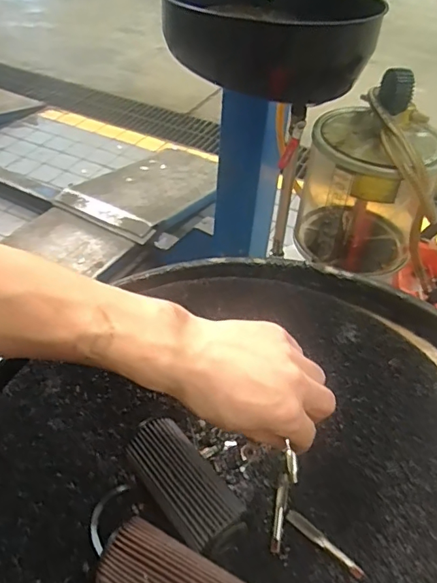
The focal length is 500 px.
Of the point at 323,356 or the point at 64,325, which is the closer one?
the point at 64,325

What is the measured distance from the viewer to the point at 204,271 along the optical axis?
521 millimetres

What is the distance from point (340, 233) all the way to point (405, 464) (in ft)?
2.412

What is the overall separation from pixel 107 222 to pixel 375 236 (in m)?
1.390

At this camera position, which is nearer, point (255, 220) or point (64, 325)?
point (64, 325)

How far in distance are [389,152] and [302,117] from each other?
0.175 m

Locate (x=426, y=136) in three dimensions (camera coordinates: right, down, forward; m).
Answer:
(0.387, -0.289, 0.923)

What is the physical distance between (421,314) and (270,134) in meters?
1.215

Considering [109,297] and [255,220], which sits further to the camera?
[255,220]

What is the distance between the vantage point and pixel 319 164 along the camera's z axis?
1.076 metres

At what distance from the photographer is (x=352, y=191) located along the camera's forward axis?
2.901ft

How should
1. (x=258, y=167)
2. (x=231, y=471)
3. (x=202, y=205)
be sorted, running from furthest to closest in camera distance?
(x=202, y=205) → (x=258, y=167) → (x=231, y=471)

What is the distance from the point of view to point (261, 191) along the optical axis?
1713 millimetres

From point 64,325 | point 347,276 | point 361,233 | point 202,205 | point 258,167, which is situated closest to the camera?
point 64,325

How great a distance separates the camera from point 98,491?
0.417 meters

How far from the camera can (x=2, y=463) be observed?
1.254 feet

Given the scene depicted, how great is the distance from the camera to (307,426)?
0.389 m

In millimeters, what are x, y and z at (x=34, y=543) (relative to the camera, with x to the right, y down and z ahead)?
(-131, 179, 362)

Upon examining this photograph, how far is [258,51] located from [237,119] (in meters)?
0.812

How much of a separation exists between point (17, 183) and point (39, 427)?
2.347 m

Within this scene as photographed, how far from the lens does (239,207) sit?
5.953 feet

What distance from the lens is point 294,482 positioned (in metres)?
0.436

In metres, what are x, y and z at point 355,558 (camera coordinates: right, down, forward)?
(0.103, 0.202, 0.383)
